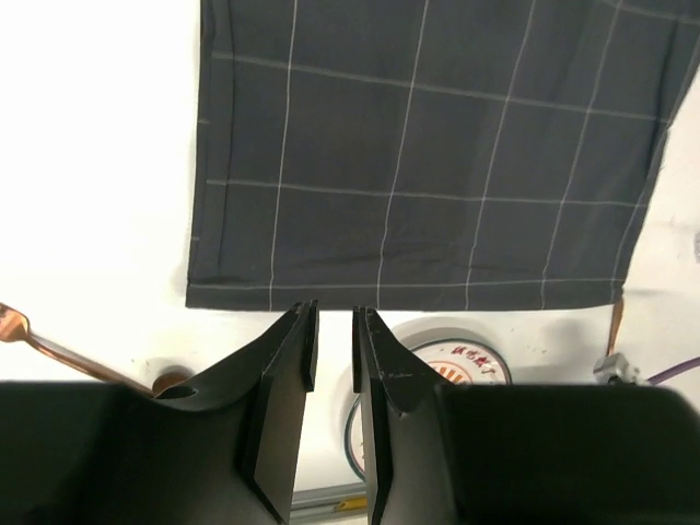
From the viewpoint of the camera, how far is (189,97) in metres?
0.303

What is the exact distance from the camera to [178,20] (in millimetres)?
284

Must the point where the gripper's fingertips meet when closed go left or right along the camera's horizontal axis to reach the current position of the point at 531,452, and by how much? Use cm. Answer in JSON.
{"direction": "right", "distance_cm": 1.9}

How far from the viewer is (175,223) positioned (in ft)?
1.082

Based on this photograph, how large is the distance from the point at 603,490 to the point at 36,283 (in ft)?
1.238

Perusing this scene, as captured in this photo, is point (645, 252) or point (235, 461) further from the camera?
point (645, 252)

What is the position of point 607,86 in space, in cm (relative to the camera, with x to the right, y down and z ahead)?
(24.5, -17.1, 40.5)

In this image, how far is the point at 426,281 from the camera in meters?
0.413

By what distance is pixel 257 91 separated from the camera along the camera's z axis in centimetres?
31.2

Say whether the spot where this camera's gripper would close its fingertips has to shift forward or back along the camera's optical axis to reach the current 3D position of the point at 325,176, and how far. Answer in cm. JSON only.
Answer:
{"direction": "forward", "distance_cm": 20.0}

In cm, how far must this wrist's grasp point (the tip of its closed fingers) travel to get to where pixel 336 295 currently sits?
23.9

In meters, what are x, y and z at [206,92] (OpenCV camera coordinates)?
(-0.102, -0.123, 0.301)

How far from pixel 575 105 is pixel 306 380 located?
1.294 ft

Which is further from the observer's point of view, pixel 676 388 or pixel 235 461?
pixel 676 388

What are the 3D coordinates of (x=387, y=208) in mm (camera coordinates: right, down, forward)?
(33, -51, 377)

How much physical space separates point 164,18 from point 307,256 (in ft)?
0.652

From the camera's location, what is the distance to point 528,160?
0.406m

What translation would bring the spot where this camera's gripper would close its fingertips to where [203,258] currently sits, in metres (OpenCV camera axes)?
(-0.109, -0.023, 0.188)

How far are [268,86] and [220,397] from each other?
0.290 metres

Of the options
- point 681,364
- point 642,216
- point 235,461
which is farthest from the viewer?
point 681,364

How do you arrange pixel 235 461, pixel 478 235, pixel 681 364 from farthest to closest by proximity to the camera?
1. pixel 681 364
2. pixel 478 235
3. pixel 235 461

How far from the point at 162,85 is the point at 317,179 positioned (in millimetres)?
129

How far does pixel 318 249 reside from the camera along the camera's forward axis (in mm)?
370

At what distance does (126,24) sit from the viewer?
27.6 centimetres

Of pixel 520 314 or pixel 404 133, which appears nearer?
pixel 404 133

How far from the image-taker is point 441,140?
0.370m

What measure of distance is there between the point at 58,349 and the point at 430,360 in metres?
0.340
